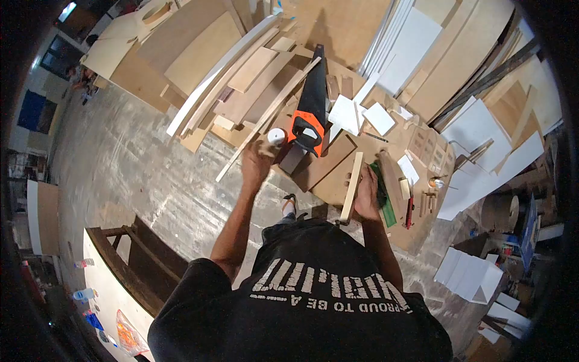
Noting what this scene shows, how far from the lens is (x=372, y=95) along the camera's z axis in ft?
2.191

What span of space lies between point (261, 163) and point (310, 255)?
0.907 feet

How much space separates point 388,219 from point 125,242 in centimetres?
245.7

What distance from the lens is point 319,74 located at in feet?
2.115

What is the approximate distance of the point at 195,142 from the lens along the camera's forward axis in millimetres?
655

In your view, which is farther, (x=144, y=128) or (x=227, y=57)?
(x=144, y=128)

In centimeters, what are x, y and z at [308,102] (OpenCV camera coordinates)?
(7.6, -26.3, 62.4)

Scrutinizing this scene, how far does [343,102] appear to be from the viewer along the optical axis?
640 mm

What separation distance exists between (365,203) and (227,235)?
1.126 ft

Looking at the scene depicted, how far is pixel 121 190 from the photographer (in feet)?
5.324

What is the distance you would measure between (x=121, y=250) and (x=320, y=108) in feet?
8.084

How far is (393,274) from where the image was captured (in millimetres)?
324

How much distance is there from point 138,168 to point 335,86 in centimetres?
211.9

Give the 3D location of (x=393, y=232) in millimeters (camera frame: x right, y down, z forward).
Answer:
(416, 219, 619)

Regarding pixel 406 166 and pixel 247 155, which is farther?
pixel 406 166

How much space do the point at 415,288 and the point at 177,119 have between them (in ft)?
7.478

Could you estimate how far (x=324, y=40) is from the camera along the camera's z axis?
3.288 feet

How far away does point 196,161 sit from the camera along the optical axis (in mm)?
1559

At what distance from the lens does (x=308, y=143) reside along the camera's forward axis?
0.626 m

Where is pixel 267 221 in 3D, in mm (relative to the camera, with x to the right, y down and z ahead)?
(-159, 363, 1445)

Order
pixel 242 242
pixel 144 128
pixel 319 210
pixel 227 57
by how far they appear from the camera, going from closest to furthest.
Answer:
pixel 242 242, pixel 227 57, pixel 319 210, pixel 144 128

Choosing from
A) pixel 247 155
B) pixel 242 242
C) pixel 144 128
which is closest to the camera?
pixel 242 242
